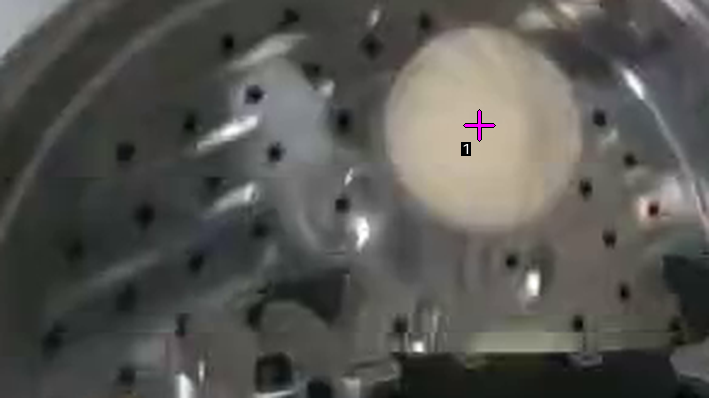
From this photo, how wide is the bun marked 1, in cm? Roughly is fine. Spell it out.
seven centimetres
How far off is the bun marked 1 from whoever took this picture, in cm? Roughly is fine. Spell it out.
twenty-seven centimetres
